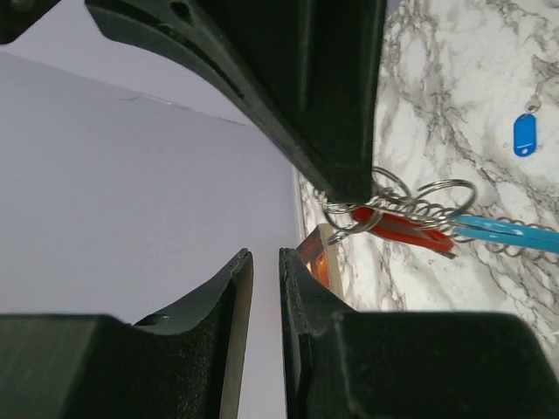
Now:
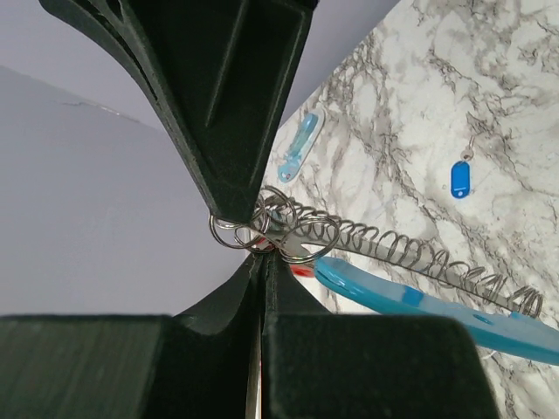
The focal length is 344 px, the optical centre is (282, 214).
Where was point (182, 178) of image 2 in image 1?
[234, 160]
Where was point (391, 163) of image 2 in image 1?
[444, 124]
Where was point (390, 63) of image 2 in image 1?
[441, 12]
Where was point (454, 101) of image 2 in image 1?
[517, 45]
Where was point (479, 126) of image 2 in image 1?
[547, 70]
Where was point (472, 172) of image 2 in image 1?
[540, 125]
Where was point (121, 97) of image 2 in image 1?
[171, 87]
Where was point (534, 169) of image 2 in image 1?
out of view
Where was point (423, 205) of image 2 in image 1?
[481, 168]
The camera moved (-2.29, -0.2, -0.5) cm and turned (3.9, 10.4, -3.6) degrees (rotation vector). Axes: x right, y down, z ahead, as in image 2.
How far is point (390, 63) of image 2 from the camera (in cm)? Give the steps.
Same point in image 1: (441, 12)
Lens distortion: small
Without the rotation = (441, 12) rotated by (-3.9, -10.4, 3.6) degrees = (377, 61)
Shift in x = 377 − 390 = -13 px
Pixels from centre = 377 − 282 = 95 px
Depth = (focal length × move right − pixels from centre × move ahead) / shift = (344 × (-2.29) − 95 × (-0.5)) / (-13) = (-787.76 − (-47.5)) / (-13) = -740.26 / (-13) = 56.9 cm
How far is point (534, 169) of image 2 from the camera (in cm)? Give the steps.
Same point in image 1: out of view, so can't triangulate
Estimated depth ≈ 36.0 cm
